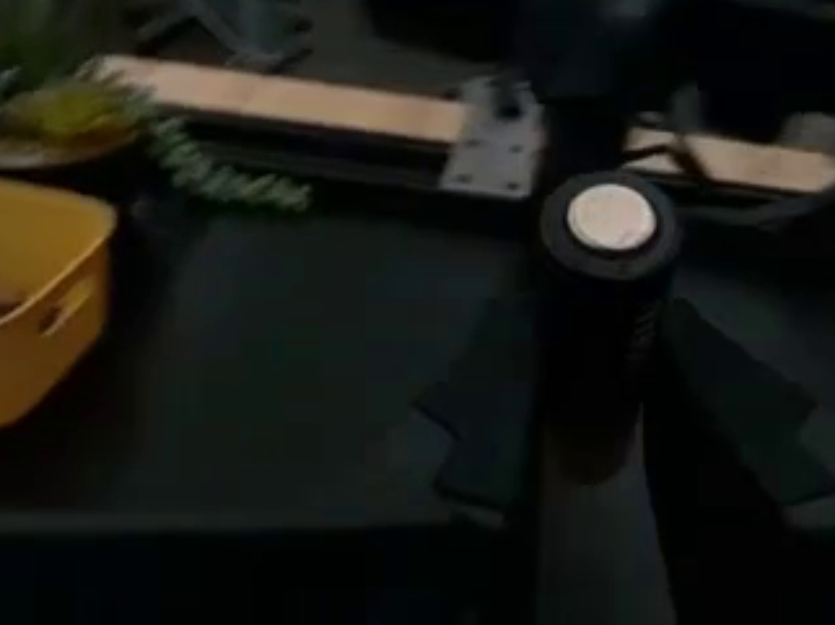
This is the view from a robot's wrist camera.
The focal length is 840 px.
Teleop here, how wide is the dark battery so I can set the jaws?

13 mm

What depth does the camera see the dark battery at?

82 mm

